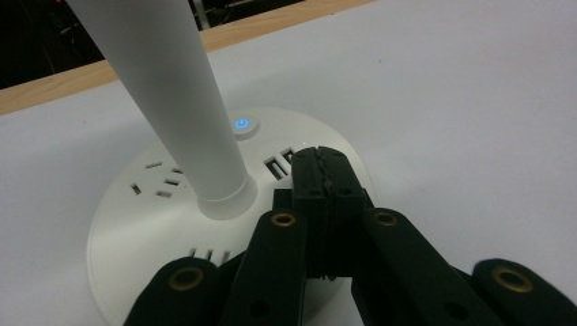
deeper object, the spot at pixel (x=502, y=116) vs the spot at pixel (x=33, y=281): spot at pixel (x=502, y=116)
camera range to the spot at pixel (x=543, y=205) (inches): 5
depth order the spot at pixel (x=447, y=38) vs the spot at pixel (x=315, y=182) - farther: spot at pixel (x=447, y=38)
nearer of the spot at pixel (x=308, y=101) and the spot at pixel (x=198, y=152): spot at pixel (x=198, y=152)
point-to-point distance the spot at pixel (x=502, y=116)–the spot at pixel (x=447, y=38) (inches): 4
